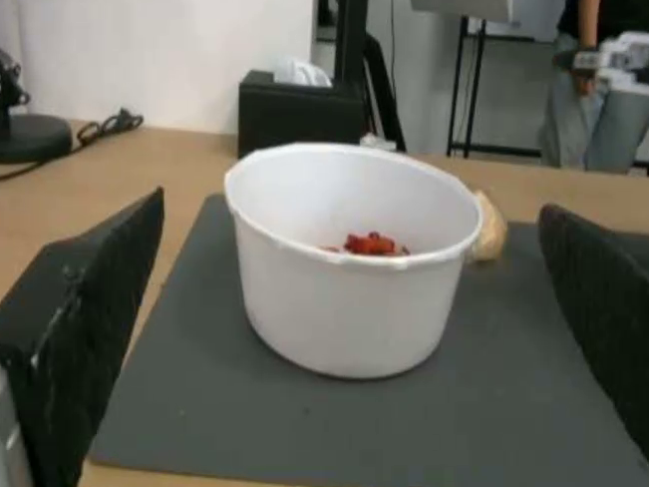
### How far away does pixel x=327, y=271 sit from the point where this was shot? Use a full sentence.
In this image, the depth of pixel x=327, y=271 is roughly 34.4 centimetres.

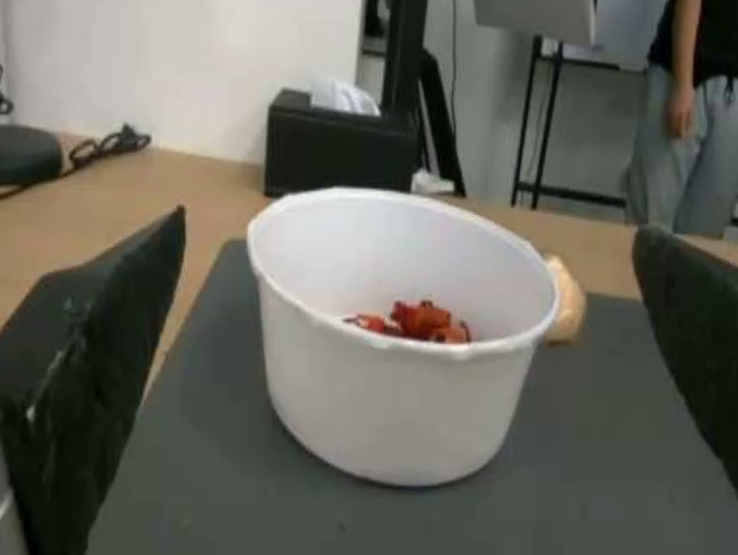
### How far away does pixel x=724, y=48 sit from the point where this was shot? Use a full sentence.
In this image, the depth of pixel x=724, y=48 is roughly 203.8 centimetres.

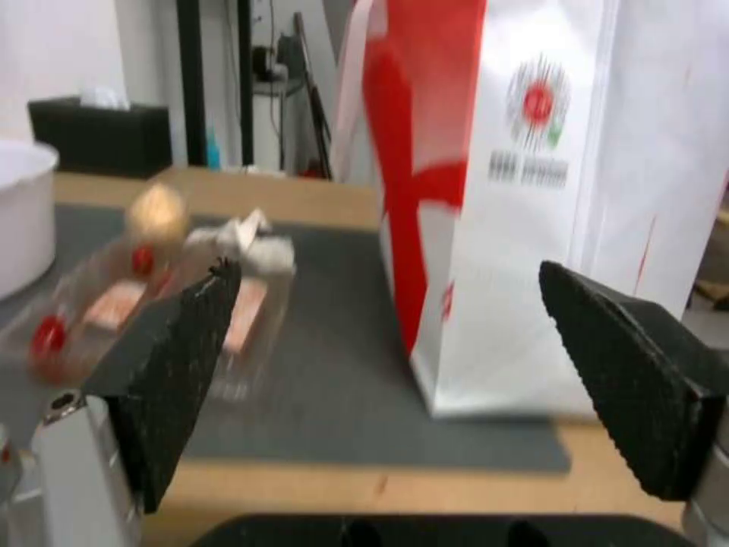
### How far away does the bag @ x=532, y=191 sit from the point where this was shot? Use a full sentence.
In this image, the depth of the bag @ x=532, y=191 is roughly 27.1 centimetres.

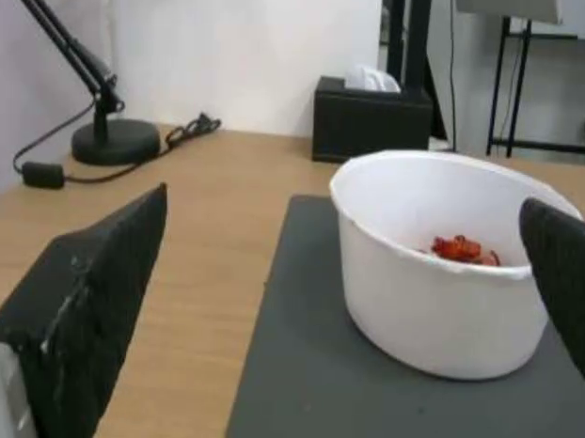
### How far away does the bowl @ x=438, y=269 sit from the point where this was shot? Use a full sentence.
In this image, the depth of the bowl @ x=438, y=269 is roughly 33.3 centimetres.

